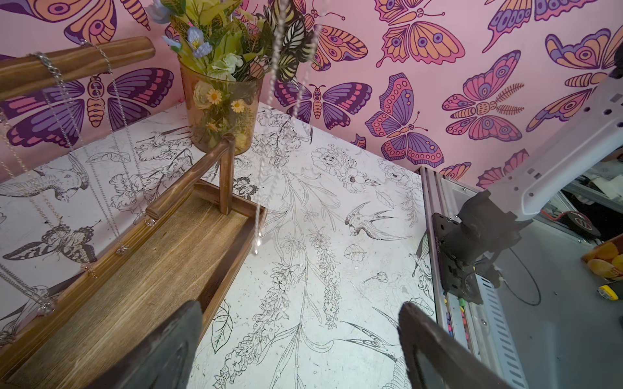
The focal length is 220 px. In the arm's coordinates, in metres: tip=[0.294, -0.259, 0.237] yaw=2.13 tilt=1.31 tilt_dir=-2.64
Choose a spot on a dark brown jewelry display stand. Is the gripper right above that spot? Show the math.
Dark brown jewelry display stand: pixel (135, 286)
Where the gripper would land: below the image
Gap right in the image ≈ -0.171 m
Gap up in the image ≈ 0.095 m
Image right, in the arm's axes = (cos(yaw), sin(yaw)) = (cos(2.13), sin(2.13)) = (-0.531, 0.848)
Image up, in the arm's axes = (-sin(yaw), cos(yaw)) = (-0.848, -0.531)
Move = gap right × image right + gap up × image up = -0.171 × (-0.531, 0.848) + 0.095 × (-0.848, -0.531) = (0.010, -0.195) m
Goal = tip + move = (0.294, -0.259) + (0.010, -0.195) = (0.304, -0.454) m
Distance to move = √(0.010² + (-0.195)²) = 0.195 m
Lined up (within 0.02 m)? 0.195 ≥ 0.02, so no
